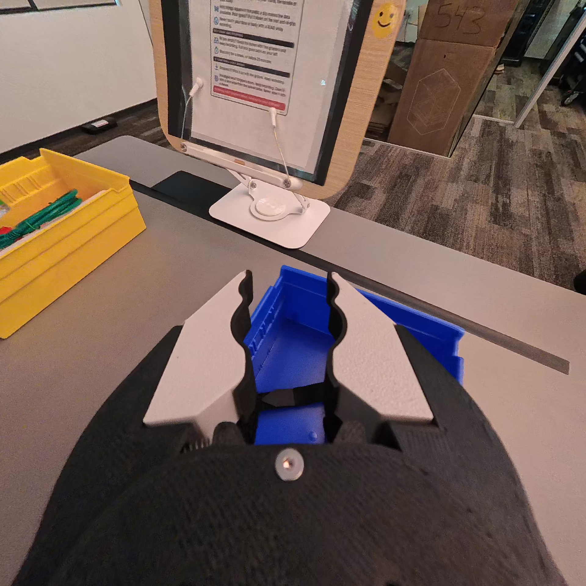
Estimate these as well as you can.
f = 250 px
Is it the case that the blue bin at (412, 317) lies farther from the camera than the grey bench at (158, 301)? Answer yes or no.
no
Which has more distance from the camera: the spot at (556, 101) or the spot at (349, 16)?
the spot at (556, 101)
Which one is closer to the lens, the spot at (539, 50) or the spot at (529, 519), in this image?
the spot at (529, 519)
Please tell me whether the spot at (458, 388) or the spot at (567, 435) is farther from the camera.
the spot at (567, 435)
Work out how far the spot at (133, 204) is from the camera's viewpoint.
431 mm
